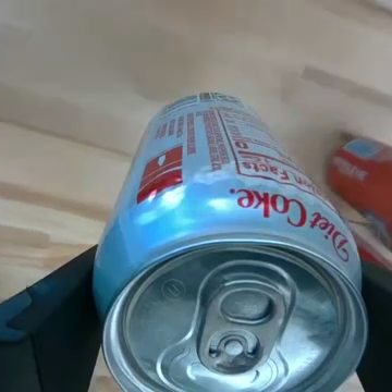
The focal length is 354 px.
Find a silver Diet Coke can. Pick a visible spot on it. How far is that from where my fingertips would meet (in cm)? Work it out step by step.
Where the fingertips would meet: at (218, 261), depth: about 11.0 cm
Silver Diet Coke can: at (228, 277), depth: about 7.2 cm
Ahead = object depth - fingertip depth = 7.2 - 11.0 = -3.8 cm
Right of the fingertips: about -0.1 cm
Down from the fingertips: about -0.3 cm
Total distance = sqrt(ahead^2 + right^2 + down^2) = sqrt((-3.8)^2 + (-0.1)^2 + (-0.3)^2) = 3.8 cm
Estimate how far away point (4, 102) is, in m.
0.298
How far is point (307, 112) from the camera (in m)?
0.329
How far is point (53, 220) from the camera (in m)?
0.343
